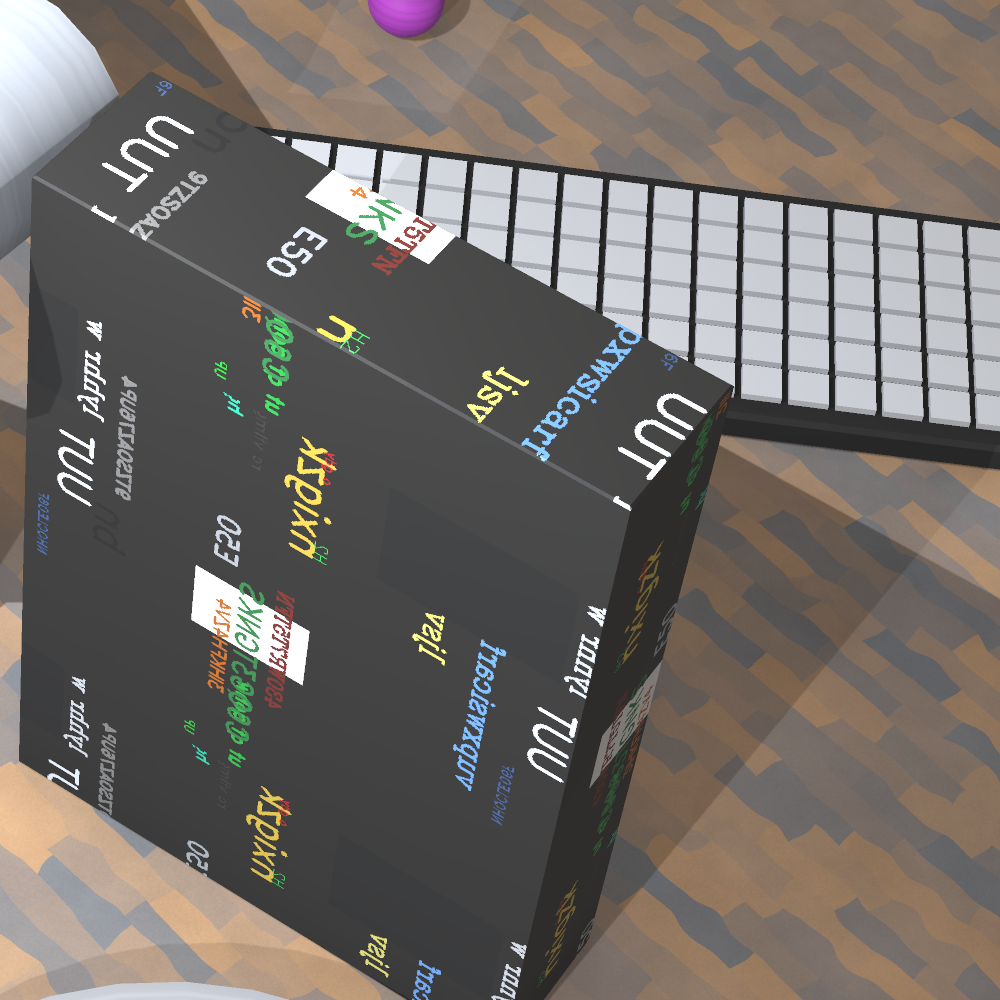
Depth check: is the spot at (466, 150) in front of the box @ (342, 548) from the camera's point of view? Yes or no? no
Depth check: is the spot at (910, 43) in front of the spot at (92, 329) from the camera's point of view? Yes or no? no
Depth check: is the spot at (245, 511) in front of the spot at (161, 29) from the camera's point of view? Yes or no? yes
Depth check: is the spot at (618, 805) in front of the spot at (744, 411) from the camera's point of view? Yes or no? yes
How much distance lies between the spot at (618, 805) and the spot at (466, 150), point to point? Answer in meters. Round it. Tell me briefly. Straight line: 0.4 meters.
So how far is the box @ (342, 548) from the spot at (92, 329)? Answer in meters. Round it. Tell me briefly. Roughly 0.1 meters in a straight line.
